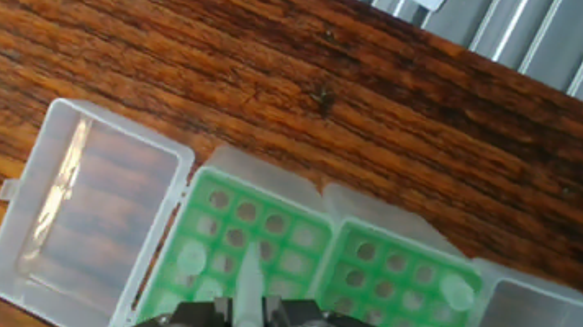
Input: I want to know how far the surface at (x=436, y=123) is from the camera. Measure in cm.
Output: 55.2 centimetres
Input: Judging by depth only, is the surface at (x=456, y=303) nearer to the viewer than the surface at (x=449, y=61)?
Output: Yep
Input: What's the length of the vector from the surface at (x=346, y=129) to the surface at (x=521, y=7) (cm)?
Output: 15.5 centimetres
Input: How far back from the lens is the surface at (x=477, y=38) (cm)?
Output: 54.3 centimetres
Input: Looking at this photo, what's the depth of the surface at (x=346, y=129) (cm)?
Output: 55.1 centimetres
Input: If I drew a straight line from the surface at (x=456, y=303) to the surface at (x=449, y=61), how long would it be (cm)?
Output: 19.8 centimetres
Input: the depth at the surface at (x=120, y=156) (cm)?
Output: 54.8 centimetres
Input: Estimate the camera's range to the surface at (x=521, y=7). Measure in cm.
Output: 54.0 centimetres
